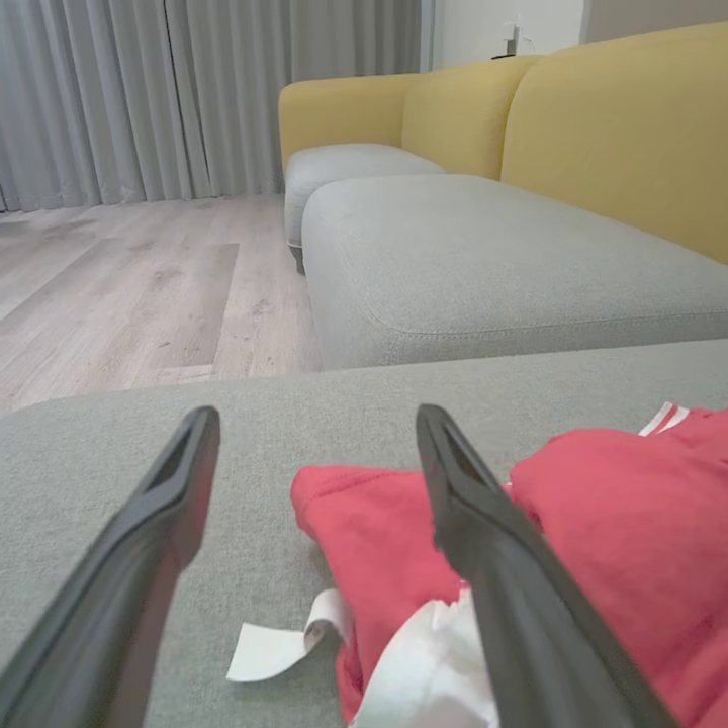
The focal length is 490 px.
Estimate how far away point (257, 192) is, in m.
3.504
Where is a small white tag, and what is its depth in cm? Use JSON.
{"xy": [266, 652], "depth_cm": 19.5}
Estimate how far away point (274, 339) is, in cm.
134.8
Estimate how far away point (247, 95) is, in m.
3.210
